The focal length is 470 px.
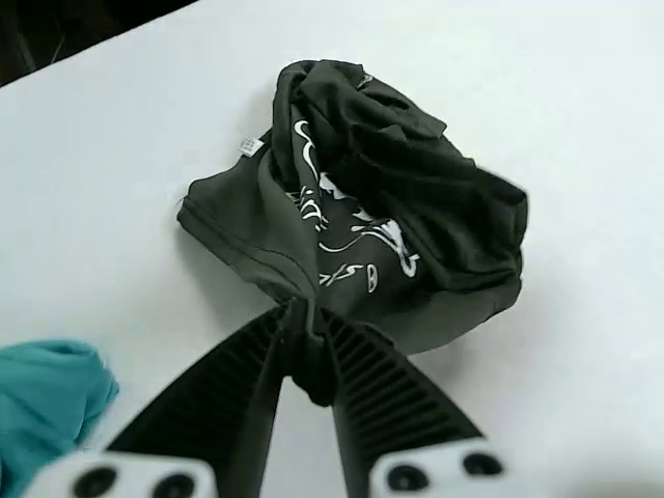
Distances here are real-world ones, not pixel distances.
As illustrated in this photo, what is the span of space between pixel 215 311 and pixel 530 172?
265mm

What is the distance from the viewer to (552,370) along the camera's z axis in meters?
0.33

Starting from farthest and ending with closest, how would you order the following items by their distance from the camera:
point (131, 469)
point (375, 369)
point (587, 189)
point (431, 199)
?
point (587, 189), point (431, 199), point (375, 369), point (131, 469)

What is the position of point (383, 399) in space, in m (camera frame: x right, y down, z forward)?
(0.011, 0.031, 0.097)

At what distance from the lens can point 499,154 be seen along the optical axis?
37.4 cm

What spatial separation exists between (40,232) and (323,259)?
24.8 centimetres

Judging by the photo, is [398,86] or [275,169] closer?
[275,169]

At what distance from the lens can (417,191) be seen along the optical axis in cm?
28.6

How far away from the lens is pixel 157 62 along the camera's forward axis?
1.375 feet

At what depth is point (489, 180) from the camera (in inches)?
10.44

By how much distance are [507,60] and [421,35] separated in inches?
3.00

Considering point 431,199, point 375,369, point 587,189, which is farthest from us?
point 587,189

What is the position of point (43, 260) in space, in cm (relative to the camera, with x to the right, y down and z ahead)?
(-22.6, 1.0, 36.8)

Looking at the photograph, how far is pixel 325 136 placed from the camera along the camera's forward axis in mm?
311

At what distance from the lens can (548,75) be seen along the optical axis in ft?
1.28

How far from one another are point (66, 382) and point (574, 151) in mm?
396

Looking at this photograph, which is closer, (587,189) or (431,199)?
(431,199)

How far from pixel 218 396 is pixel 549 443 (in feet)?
0.96

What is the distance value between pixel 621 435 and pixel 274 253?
259 millimetres

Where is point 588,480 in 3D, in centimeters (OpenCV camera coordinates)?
(16.7, 15.1, 30.5)

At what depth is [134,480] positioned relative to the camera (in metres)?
0.07

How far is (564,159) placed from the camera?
369mm
